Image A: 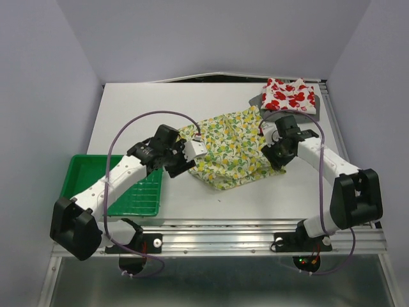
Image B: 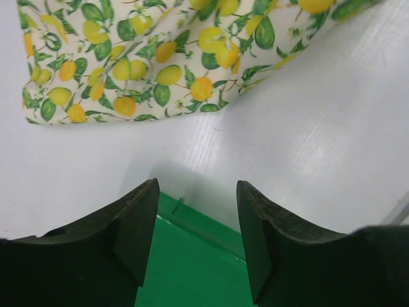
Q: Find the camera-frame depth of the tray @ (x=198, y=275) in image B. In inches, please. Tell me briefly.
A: Close to 12.2 inches.
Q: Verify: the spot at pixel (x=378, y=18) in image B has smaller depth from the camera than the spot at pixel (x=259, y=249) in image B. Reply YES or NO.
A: NO.
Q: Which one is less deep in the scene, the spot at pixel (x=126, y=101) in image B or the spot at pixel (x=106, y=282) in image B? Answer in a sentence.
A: It looks like the spot at pixel (x=106, y=282) in image B is nearer.
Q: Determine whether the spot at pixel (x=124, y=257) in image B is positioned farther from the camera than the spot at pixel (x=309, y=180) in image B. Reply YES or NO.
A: NO.
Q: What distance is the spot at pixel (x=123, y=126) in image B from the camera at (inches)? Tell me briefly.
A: It's 10.7 inches away.
